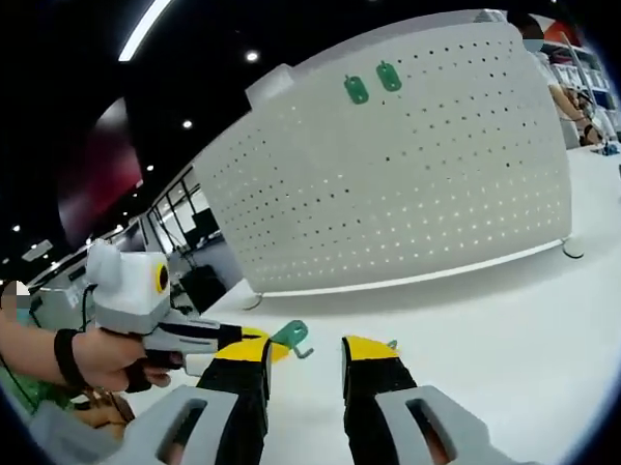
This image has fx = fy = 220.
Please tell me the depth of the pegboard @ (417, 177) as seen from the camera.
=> Approximately 10.8 inches
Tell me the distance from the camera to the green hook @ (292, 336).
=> Approximately 7.4 inches
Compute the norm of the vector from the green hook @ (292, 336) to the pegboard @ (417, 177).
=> Approximately 10.1 inches
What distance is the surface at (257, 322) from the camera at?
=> Approximately 16.3 inches
